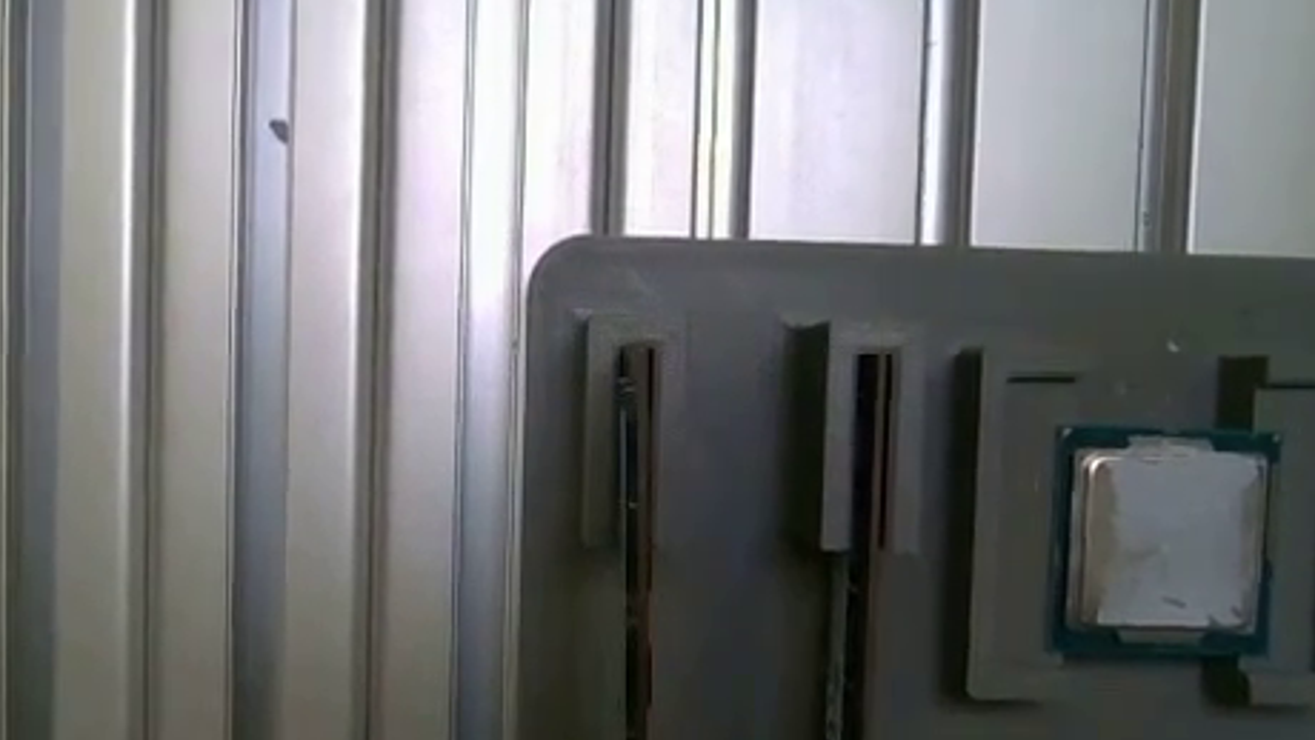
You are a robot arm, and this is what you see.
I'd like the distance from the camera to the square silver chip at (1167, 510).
18.0 centimetres.
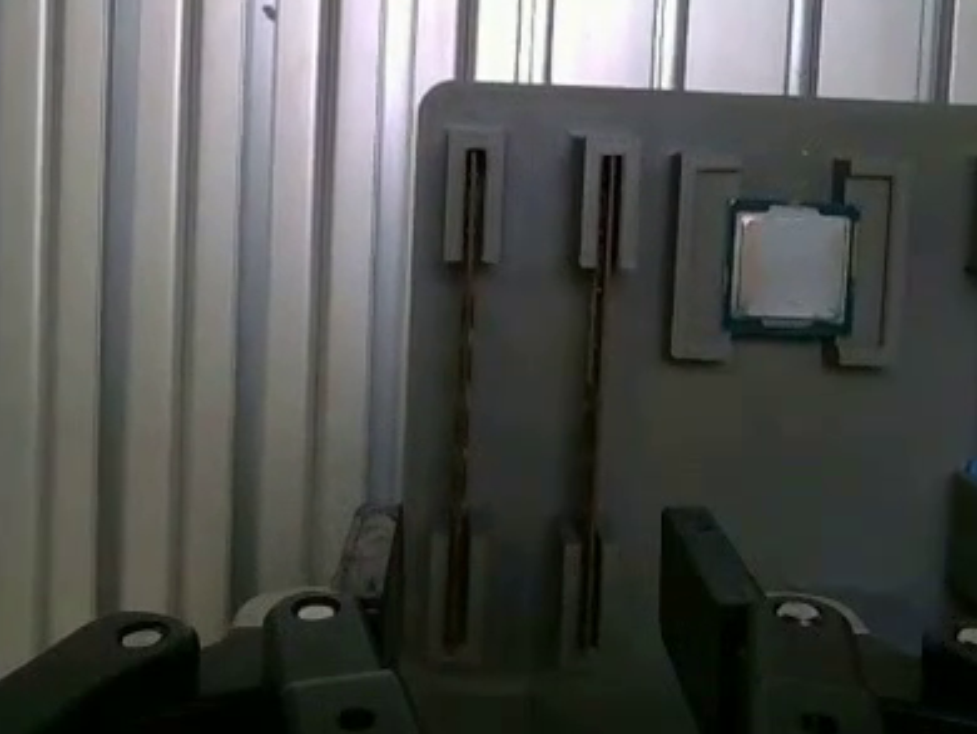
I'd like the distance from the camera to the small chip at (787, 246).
27.1 centimetres.
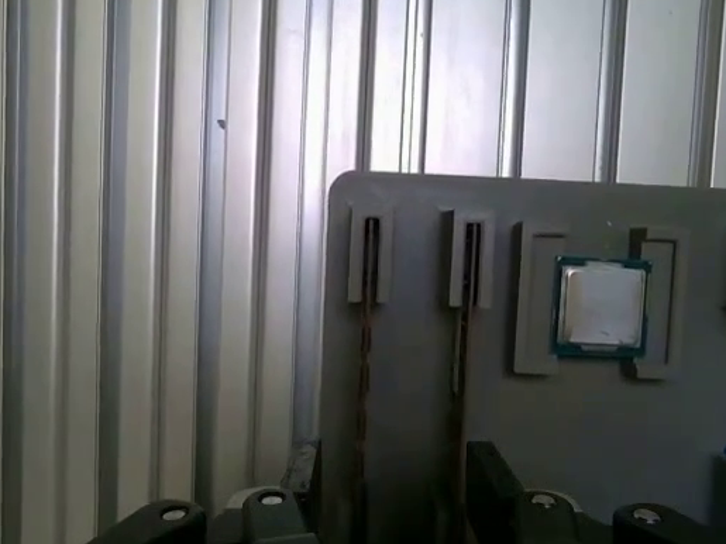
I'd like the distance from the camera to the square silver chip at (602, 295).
20.7 centimetres.
